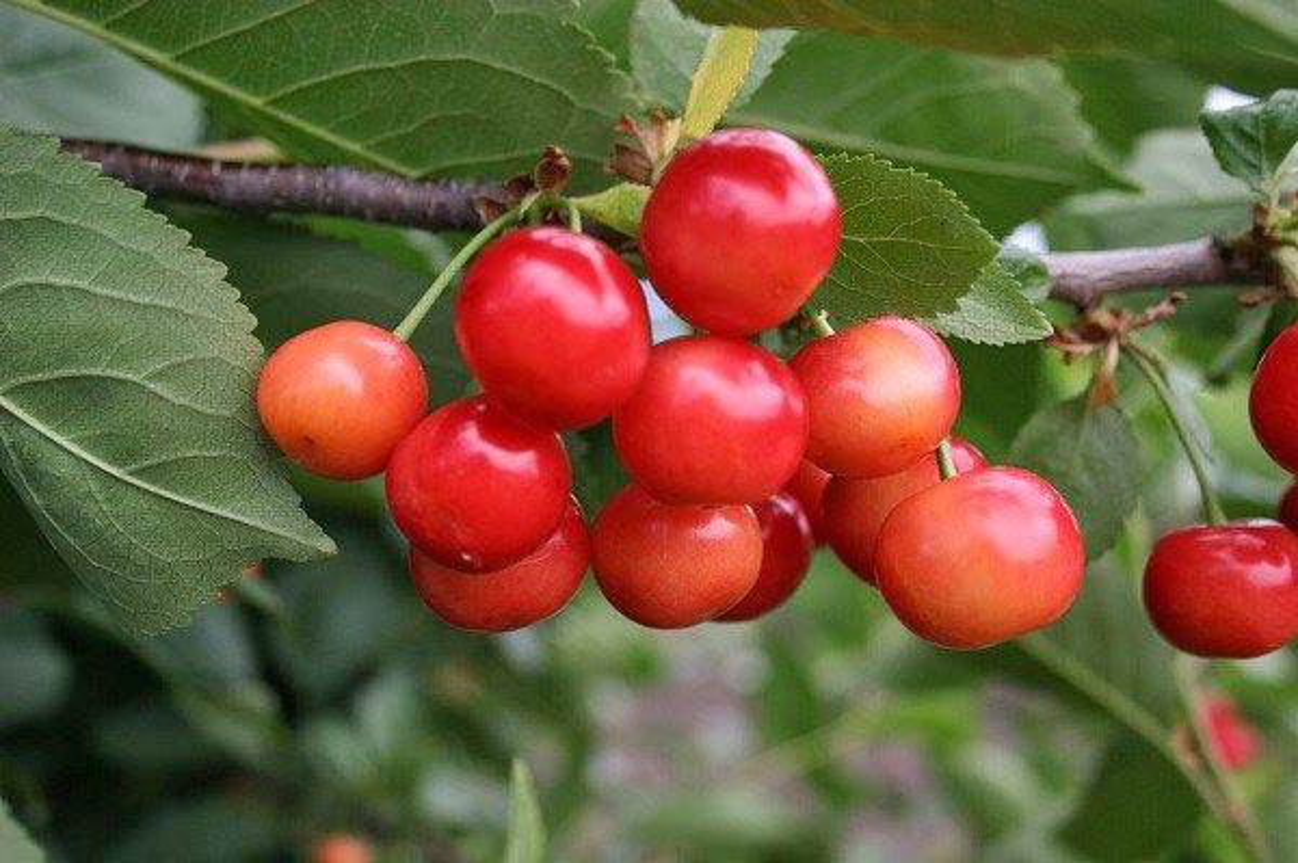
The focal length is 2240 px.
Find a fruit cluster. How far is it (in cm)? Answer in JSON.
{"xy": [680, 429], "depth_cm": 21.1}
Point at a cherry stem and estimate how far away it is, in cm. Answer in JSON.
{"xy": [1182, 431], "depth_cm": 27.2}
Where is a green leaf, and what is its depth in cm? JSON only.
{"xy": [937, 120], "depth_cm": 30.8}
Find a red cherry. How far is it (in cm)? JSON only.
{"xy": [981, 559], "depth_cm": 22.2}
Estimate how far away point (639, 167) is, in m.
0.227
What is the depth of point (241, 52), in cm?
25.0
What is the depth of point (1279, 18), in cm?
18.1
